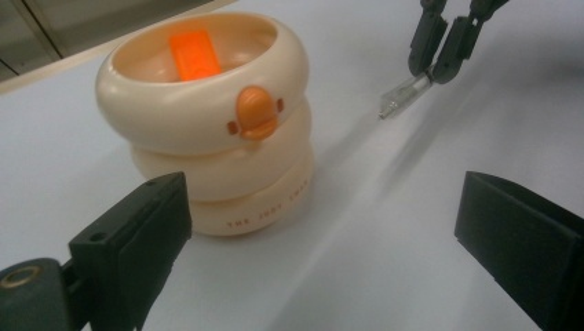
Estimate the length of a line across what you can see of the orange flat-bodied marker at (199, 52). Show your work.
Real span: about 2.1 cm
Endpoints: (175, 60), (213, 49)
Apparent span = sqrt((213 - 175)^2 + (60 - 49)^2) = 40 px
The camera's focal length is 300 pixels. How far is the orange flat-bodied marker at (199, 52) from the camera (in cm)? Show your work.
Depth = focal length * real span / apparent span = 300 * 2.1 / 40 = 15.8 cm
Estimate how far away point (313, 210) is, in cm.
19.0
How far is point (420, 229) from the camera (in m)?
0.174
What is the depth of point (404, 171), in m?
0.205
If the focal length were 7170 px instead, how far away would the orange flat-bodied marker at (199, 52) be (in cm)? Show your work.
Depth = focal length * real span / apparent span = 7170 * 2.1 / 40 = 376.4 cm
